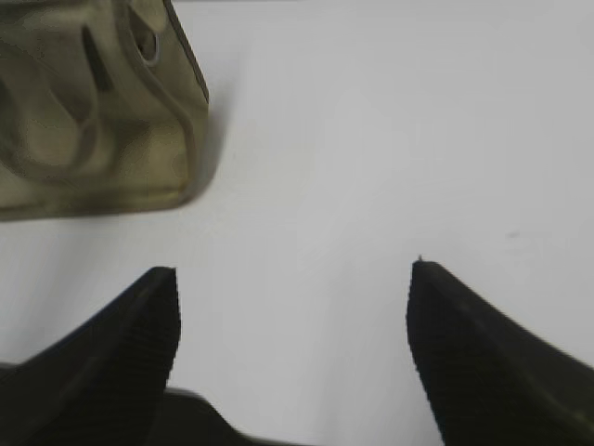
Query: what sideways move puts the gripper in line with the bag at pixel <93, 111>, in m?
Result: Around 0.166 meters to the left.
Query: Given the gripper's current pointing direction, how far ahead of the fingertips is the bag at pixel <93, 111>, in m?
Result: 0.293 meters more.
